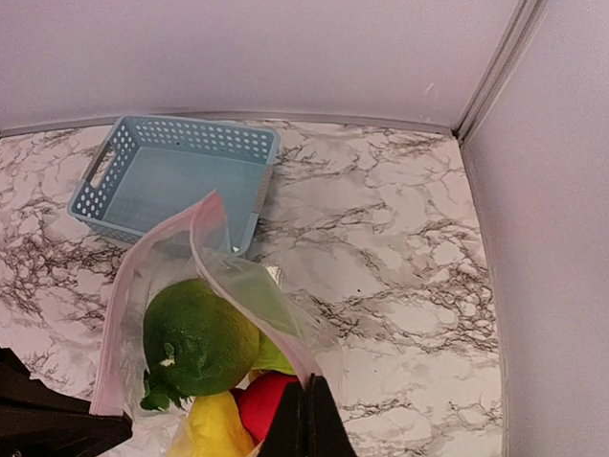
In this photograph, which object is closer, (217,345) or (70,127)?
(217,345)

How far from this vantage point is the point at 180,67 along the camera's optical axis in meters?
0.529

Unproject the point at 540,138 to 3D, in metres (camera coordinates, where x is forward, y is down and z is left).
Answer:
(0.410, -0.138, -0.368)

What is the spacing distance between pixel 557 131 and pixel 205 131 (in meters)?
0.551

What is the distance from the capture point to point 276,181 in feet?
1.793

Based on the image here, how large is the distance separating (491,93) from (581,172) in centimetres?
27.0

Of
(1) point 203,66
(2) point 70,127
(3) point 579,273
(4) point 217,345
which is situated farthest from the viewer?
(2) point 70,127

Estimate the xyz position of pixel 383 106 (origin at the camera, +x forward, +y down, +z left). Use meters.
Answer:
(0.616, -0.241, -0.158)

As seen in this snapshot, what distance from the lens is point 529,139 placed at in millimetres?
439

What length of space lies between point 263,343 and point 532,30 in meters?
0.592

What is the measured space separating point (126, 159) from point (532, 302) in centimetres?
72.0

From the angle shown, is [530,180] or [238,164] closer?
[530,180]

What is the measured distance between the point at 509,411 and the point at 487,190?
39.3 cm

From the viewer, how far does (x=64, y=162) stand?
54.8cm

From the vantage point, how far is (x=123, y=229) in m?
0.410

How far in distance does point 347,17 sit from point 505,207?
1.356 feet

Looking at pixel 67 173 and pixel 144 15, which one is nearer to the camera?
pixel 144 15

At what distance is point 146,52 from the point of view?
1.605 ft

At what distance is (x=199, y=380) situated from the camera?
156 mm

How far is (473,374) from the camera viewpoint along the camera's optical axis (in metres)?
0.420

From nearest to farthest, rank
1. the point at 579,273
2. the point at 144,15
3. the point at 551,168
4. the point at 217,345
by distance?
the point at 217,345 < the point at 579,273 < the point at 551,168 < the point at 144,15

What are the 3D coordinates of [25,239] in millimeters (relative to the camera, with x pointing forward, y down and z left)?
(468, 21, 527)

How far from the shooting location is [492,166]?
0.550 meters
